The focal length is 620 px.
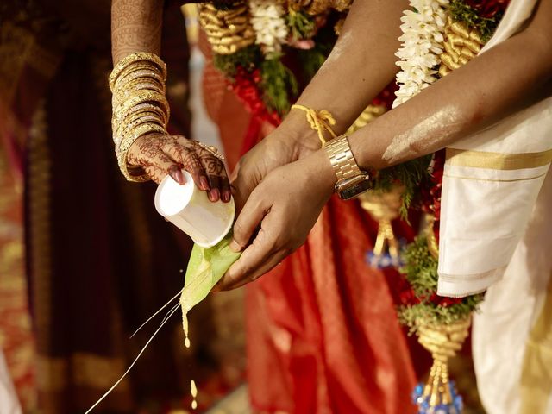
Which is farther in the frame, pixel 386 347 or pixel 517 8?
pixel 386 347

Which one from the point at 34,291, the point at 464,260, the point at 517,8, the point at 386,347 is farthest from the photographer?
the point at 34,291

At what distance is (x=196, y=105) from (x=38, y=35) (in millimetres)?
2203

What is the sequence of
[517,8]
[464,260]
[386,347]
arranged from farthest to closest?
[386,347], [464,260], [517,8]

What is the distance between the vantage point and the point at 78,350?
153 cm

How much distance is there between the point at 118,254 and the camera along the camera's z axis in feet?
5.04

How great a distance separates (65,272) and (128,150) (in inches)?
32.3

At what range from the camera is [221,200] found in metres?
0.74

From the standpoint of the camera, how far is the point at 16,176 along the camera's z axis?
1.93 meters

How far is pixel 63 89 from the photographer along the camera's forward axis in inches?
55.7

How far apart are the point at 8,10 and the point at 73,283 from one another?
64 cm

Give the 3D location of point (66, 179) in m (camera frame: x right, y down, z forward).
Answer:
(-0.49, -0.06, 1.46)

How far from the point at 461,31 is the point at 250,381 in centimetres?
99

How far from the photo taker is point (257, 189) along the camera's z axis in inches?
29.4

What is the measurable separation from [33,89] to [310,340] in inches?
32.5

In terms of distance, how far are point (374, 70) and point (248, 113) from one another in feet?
1.43

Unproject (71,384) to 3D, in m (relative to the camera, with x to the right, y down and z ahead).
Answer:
(-0.51, 0.44, 1.54)

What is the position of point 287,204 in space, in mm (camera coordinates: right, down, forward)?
(14, -3, 730)

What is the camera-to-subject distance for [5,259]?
2395 mm

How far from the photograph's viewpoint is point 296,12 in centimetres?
92

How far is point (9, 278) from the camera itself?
7.39ft

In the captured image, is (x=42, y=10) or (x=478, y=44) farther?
(x=42, y=10)

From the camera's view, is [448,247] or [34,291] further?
[34,291]
